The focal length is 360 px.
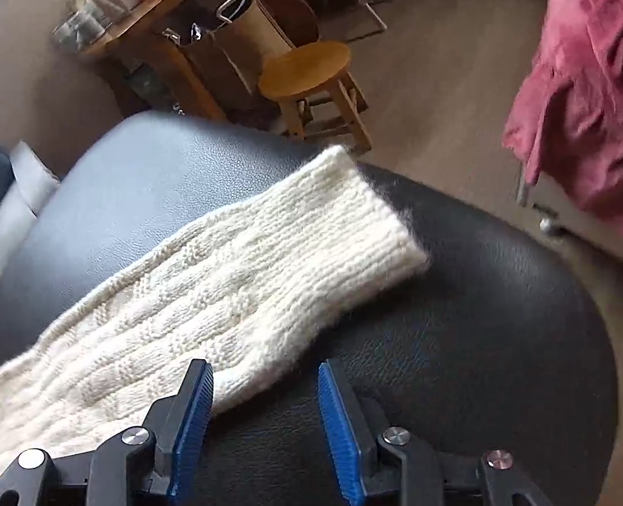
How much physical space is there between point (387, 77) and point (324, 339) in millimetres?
1078

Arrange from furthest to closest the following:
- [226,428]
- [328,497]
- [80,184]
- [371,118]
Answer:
[371,118] > [80,184] > [226,428] > [328,497]

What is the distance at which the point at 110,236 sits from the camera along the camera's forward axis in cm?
24.9

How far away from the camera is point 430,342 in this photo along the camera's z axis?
13.4cm

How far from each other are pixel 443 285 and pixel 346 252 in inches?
1.77

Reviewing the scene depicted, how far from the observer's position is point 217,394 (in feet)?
0.472

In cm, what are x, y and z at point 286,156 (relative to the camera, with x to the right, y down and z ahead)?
(-1.5, -6.0, 21.5)

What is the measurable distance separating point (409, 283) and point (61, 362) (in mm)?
228

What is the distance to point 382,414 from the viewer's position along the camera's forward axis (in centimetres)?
9.0

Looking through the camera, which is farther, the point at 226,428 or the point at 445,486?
the point at 226,428

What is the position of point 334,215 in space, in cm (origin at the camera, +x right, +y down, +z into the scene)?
(1.1, -1.8, 17.2)

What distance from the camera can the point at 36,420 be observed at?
17.9cm

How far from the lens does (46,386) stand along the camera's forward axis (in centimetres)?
19.0

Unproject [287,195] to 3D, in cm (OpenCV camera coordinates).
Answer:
(-1.2, -3.1, 18.8)

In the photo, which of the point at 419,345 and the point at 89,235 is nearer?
the point at 419,345

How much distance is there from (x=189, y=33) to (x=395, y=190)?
0.918m

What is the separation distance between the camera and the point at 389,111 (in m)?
0.943

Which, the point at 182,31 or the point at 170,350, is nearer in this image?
the point at 170,350

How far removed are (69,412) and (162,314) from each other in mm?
101

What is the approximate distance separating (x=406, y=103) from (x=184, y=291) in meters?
0.943

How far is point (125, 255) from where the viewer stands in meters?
0.228

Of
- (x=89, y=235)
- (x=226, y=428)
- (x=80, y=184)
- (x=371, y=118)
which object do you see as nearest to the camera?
(x=226, y=428)

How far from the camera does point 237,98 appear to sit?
35.25 inches
